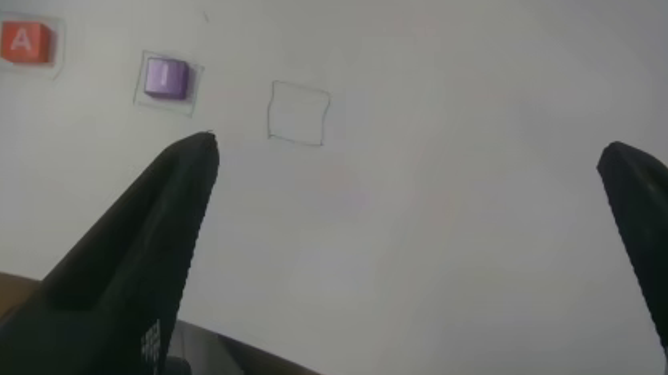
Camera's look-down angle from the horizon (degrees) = 86
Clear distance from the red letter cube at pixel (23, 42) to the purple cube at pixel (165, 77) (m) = 0.079
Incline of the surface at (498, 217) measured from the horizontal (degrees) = 0
